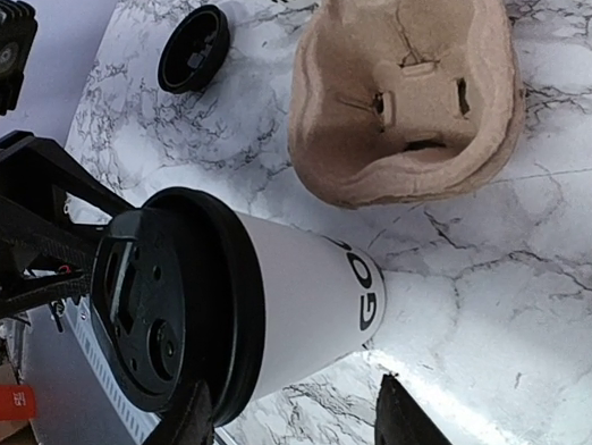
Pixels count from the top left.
How far away does point [153, 266] sit from the point where this was shot, in mm? Format: JSON
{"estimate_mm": 117}
Can you tell how much farther the camera is from point [246, 53] than from point [549, 133], in mm? Format: JSON
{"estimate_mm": 144}
How far back from point [526, 416] is point [343, 23] along the optical axis, in mm? Format: JSON
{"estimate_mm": 34}
Depth check: is point [265, 439] in front of point [194, 268] from the camera's point of view? Format: JSON
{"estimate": false}
